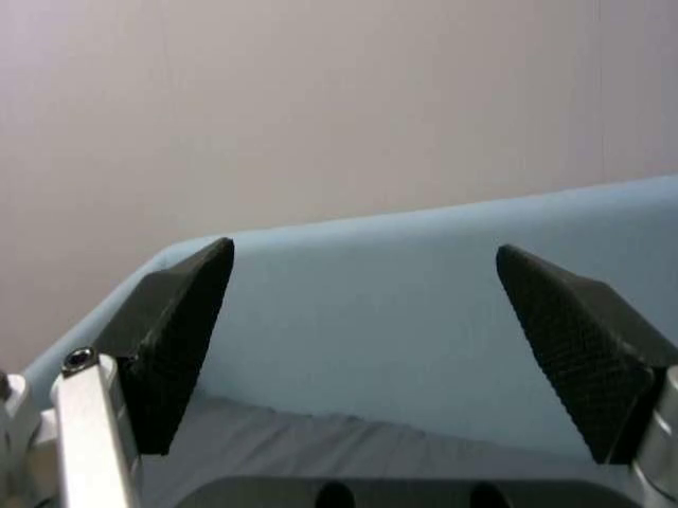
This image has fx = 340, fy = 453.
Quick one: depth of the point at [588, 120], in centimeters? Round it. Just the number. 70
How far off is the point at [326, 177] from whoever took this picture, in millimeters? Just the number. 936
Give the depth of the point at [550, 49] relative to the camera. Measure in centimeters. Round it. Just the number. 70
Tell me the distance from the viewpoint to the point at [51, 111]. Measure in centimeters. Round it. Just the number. 134
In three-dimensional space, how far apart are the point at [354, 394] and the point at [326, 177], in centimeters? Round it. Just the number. 43
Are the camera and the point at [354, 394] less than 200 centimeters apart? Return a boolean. True
